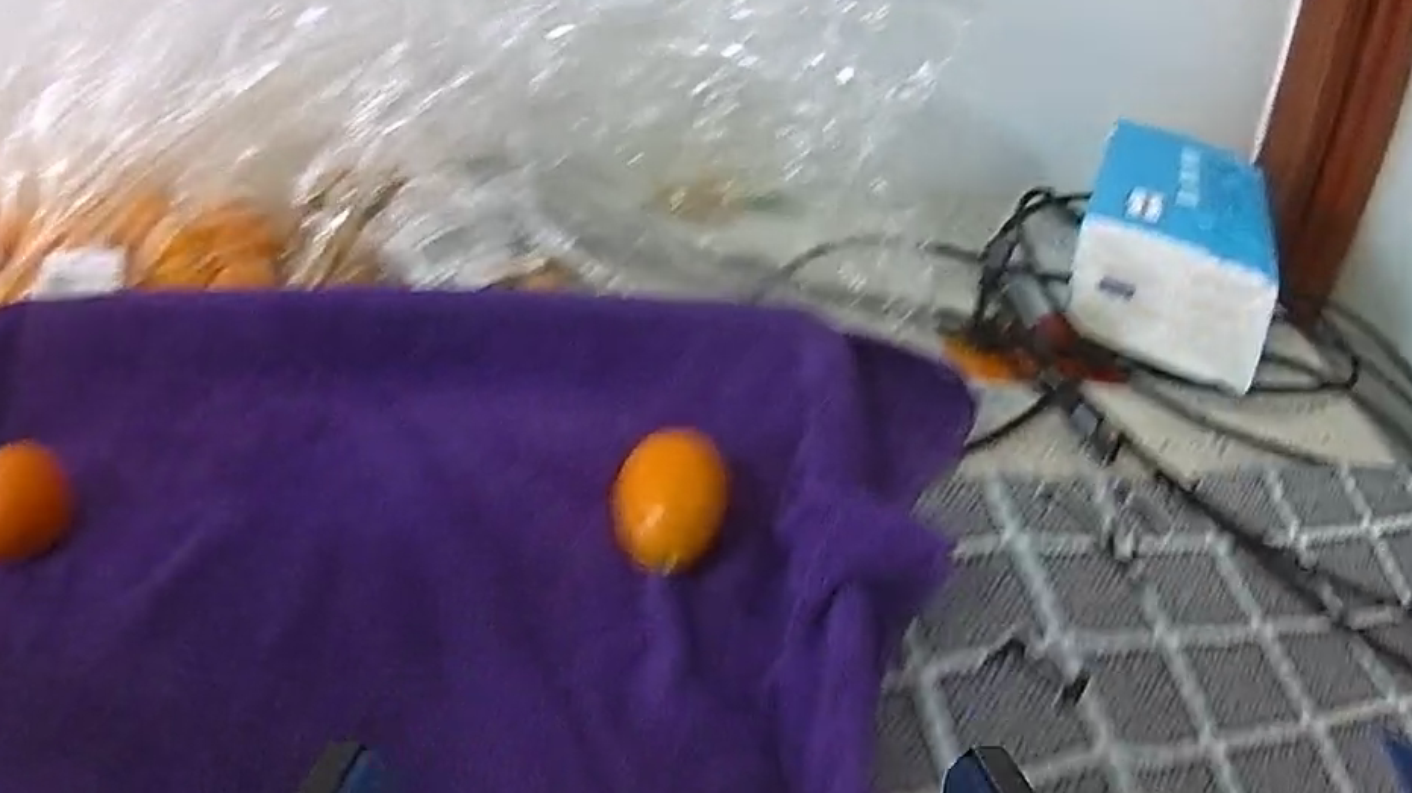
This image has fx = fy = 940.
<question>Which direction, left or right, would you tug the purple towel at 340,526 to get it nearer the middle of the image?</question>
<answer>Right</answer>
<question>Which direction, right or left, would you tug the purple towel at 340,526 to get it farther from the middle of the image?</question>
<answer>Left</answer>
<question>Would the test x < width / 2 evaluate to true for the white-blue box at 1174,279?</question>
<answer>No</answer>
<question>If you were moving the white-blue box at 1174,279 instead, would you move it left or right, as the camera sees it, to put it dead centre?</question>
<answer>Left</answer>
